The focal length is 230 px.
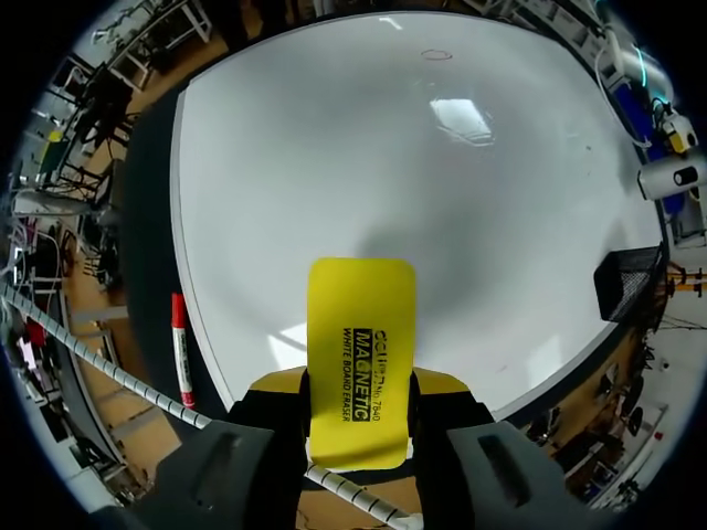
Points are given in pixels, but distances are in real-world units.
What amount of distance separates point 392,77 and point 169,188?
0.964ft

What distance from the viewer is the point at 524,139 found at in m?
0.183

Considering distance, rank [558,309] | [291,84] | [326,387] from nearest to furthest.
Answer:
[326,387] < [558,309] < [291,84]

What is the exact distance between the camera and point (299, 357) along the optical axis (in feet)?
0.613

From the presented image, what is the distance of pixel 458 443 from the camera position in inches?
1.79

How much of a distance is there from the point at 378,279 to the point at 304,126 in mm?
186

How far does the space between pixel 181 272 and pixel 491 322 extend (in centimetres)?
31.0

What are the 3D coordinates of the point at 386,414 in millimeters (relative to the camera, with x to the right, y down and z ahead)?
(11, 62, 86)

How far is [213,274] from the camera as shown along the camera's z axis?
0.193 m

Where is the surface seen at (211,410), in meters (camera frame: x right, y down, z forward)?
(-0.173, 0.164, 0.195)

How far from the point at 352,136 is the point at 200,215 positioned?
173 millimetres

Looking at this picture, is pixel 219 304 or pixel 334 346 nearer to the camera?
pixel 334 346

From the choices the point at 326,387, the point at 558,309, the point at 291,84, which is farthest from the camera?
the point at 291,84

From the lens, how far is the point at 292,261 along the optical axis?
0.190 metres

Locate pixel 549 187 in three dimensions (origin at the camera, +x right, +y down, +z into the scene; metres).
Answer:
(0.209, -0.091, 0.180)

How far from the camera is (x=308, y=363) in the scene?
0.090m

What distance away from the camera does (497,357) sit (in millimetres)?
179

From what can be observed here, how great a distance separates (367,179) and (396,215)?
41mm

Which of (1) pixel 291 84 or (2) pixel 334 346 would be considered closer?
(2) pixel 334 346

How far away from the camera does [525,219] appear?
18.1 cm

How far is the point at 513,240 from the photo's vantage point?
0.182 m

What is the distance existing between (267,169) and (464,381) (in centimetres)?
26.9
